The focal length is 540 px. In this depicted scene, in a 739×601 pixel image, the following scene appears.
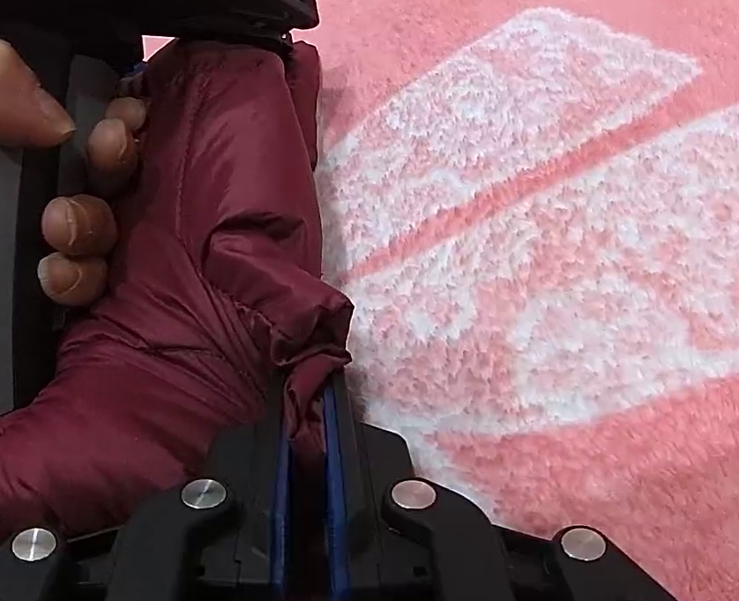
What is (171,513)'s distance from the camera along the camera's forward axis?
0.073 meters

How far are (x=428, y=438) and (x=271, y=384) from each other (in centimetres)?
3.4

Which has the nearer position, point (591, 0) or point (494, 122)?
point (494, 122)

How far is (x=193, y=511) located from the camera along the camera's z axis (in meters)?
0.074

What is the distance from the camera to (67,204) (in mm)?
118

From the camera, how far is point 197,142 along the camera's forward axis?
0.138 m

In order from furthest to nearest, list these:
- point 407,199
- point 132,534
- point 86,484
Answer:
point 407,199 > point 86,484 > point 132,534

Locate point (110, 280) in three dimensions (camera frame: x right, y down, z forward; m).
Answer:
(-0.067, -0.004, 0.132)

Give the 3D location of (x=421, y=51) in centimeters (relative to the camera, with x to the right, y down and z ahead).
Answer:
(2.3, -10.1, 20.8)

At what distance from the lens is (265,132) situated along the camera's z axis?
138 millimetres

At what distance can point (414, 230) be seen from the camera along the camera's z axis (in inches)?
5.64

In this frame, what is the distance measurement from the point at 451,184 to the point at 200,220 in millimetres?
69

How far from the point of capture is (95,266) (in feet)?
0.418

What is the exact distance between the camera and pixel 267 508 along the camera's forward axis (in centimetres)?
8.0

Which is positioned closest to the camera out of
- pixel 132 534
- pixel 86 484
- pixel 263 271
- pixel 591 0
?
pixel 132 534

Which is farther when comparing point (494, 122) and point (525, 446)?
point (494, 122)

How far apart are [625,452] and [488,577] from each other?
0.038 metres

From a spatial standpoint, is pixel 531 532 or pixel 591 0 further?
pixel 591 0

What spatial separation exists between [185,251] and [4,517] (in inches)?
3.02

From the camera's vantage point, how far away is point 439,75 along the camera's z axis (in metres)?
0.191

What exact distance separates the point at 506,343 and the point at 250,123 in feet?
0.284

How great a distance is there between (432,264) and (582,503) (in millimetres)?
69

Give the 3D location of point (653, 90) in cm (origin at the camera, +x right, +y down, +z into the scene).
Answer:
(8.9, -6.2, 14.4)
